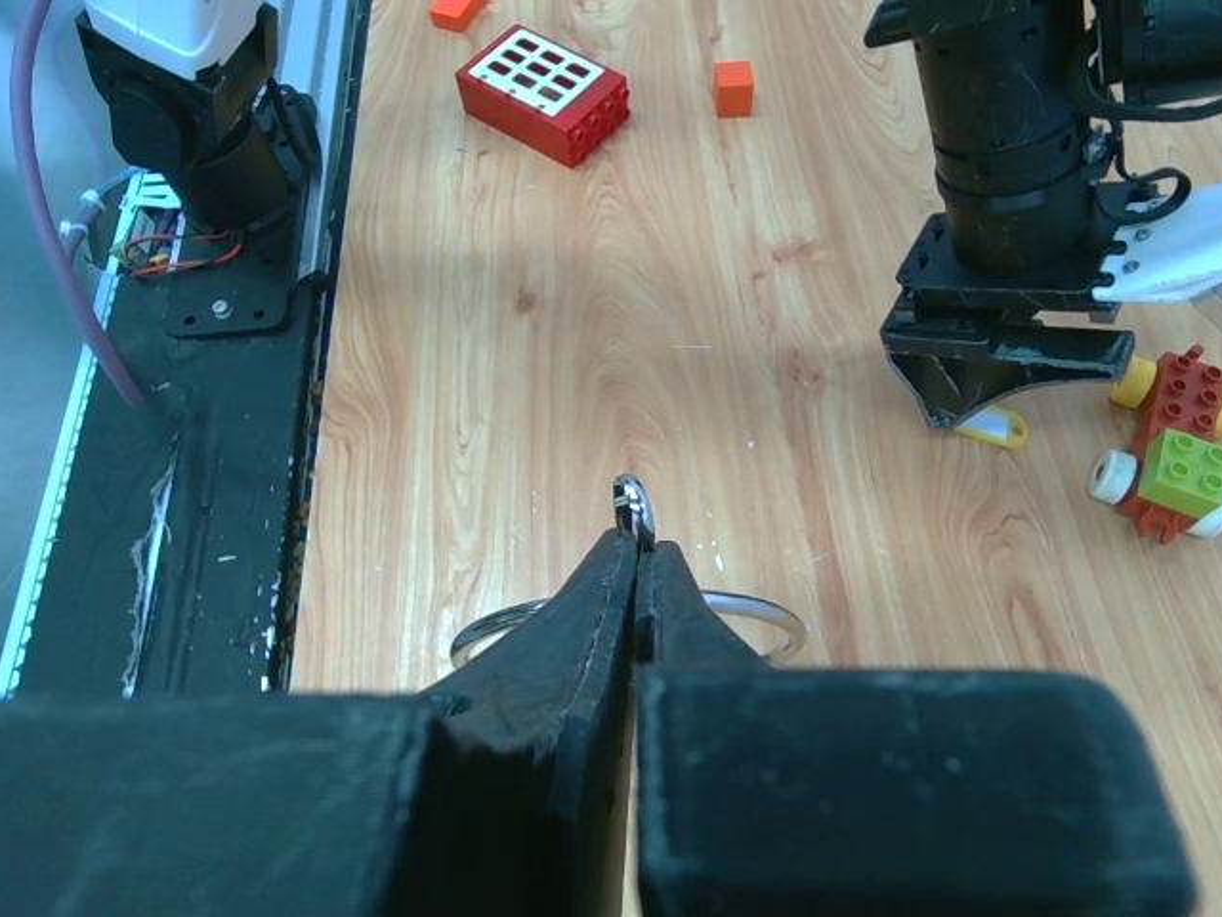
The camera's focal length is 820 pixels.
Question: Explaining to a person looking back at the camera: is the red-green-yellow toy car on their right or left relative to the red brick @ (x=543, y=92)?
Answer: left

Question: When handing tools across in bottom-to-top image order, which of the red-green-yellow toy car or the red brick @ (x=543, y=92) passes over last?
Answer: the red brick

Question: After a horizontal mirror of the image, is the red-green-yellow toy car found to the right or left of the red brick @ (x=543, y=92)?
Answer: left

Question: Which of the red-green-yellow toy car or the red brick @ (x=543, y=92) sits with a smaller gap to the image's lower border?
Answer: the red-green-yellow toy car

